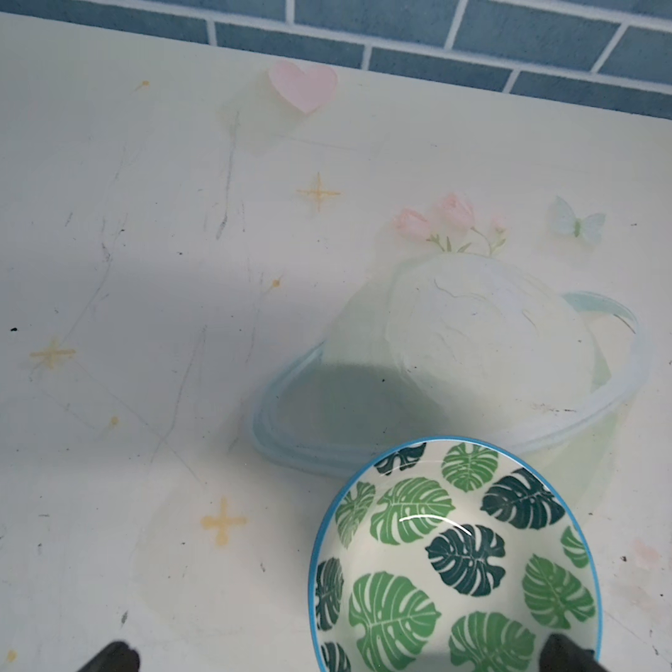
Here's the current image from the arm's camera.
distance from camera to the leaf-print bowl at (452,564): 21.9 cm
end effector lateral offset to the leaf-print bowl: right: 5.9 cm
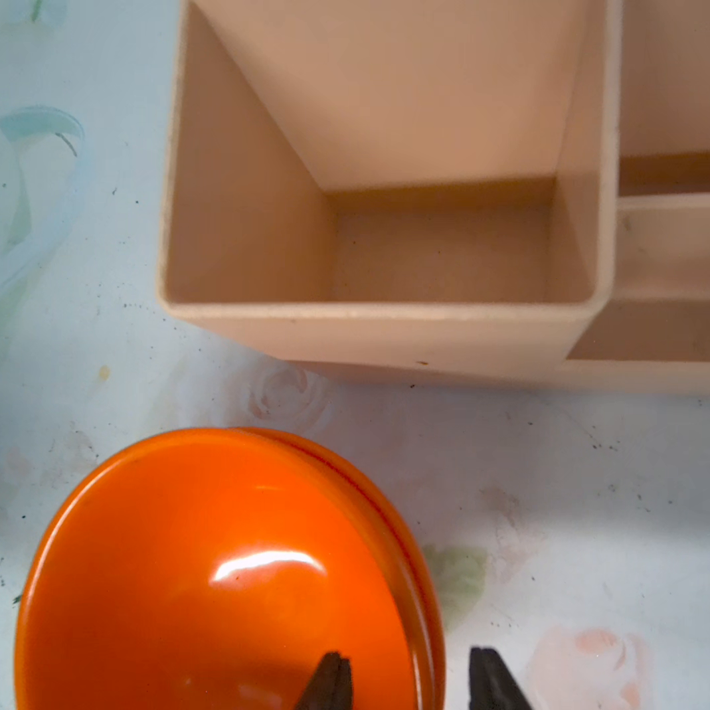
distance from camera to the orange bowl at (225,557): 13.1 cm
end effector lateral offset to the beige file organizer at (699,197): right: 6.7 cm
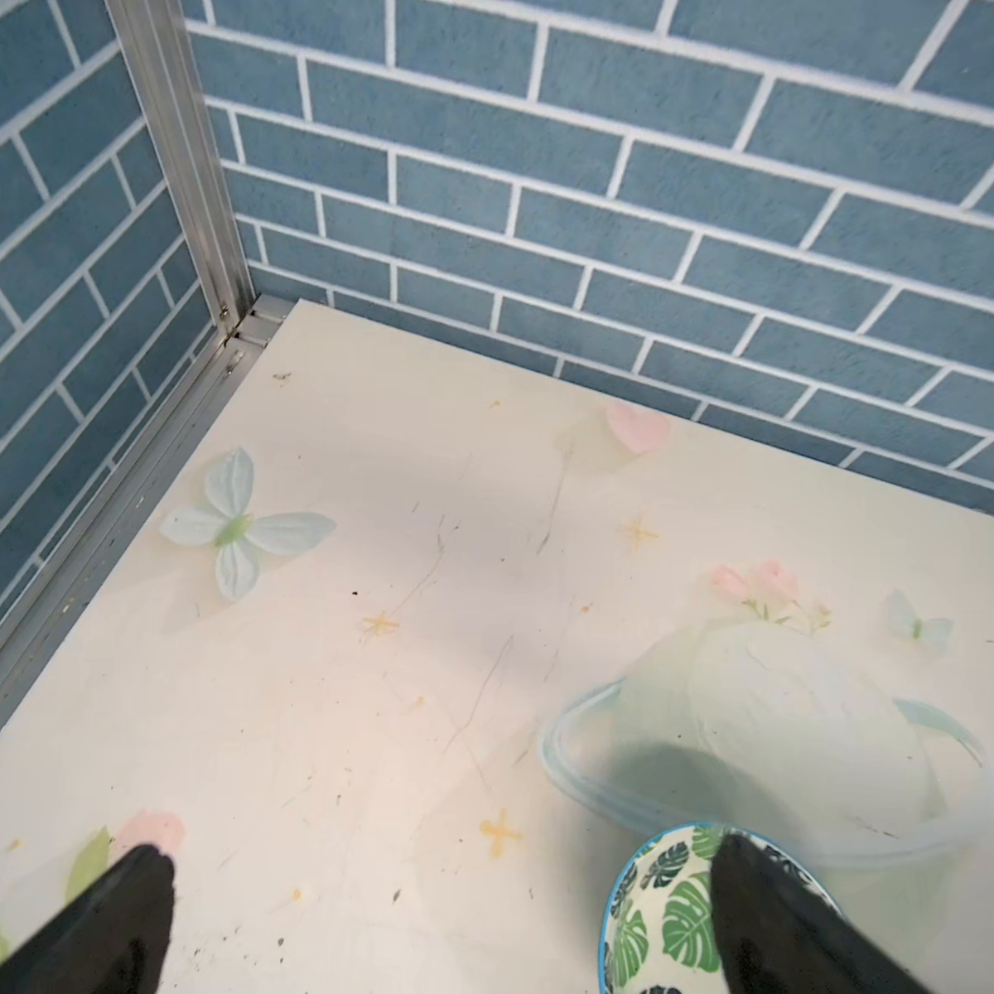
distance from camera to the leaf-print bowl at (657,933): 27.6 cm
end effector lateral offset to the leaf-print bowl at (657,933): right: 10.8 cm
